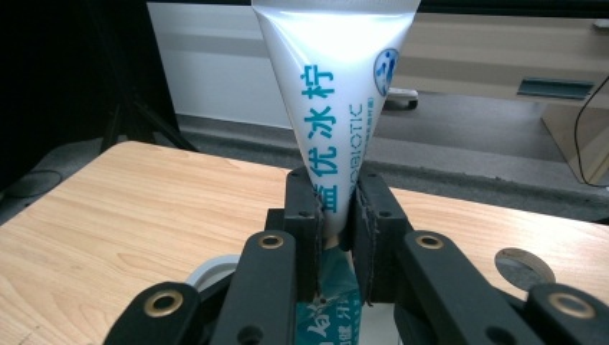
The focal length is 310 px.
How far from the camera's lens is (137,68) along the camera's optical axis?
1201mm

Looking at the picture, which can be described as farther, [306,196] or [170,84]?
[170,84]

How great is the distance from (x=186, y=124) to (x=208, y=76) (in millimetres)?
342

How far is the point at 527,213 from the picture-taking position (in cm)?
34.9

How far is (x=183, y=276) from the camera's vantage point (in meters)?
0.30

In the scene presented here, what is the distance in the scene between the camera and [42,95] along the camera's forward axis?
119.2cm

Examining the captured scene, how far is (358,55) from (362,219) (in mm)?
41

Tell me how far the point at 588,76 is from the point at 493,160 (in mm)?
454

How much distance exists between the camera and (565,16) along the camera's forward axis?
72.8cm

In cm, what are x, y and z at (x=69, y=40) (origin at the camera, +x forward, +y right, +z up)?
(117.6, -89.0, 49.9)

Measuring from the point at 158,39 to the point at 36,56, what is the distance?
454 millimetres

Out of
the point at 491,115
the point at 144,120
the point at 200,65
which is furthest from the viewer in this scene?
the point at 491,115

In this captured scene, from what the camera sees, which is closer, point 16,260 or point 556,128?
point 16,260

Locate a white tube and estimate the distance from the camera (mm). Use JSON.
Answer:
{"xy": [331, 92], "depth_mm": 74}

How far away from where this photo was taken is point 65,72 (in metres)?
1.22

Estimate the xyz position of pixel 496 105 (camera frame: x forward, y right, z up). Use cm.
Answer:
(180.2, 111.8, 38.7)

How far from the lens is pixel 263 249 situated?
0.07 metres

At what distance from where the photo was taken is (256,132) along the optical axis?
1565mm
